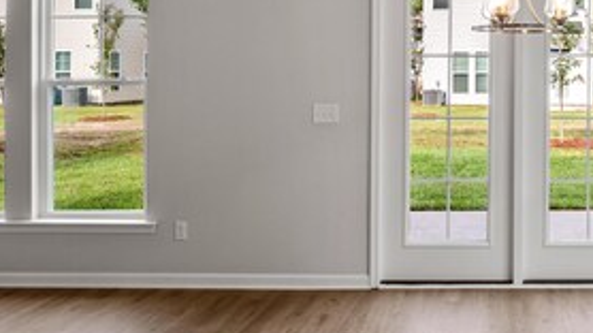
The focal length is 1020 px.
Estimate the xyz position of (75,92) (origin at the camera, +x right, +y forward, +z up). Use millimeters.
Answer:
(-1476, 7134, 493)

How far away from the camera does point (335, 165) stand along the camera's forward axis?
6735 mm

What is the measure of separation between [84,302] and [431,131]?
2472 mm

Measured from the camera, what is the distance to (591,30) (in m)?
6.60

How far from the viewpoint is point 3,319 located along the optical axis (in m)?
6.07

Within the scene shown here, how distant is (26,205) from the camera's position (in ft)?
23.2

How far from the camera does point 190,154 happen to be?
688cm

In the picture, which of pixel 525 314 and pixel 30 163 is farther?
pixel 30 163

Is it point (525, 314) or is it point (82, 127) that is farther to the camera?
point (82, 127)

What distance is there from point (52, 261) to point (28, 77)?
123 cm

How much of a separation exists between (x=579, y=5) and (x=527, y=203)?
1360 mm

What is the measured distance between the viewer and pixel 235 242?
6874 millimetres

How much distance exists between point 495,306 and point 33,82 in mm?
3417

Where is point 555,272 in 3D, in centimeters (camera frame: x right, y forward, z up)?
(173, 662, -70)

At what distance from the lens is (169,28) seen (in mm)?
6866

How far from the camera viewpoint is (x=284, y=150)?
22.3 ft

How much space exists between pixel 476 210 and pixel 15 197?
309 centimetres

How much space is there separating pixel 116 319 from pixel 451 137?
2.43 meters

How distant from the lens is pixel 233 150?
269 inches

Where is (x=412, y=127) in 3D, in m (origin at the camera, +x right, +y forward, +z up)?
(0.78, 6.76, 0.26)
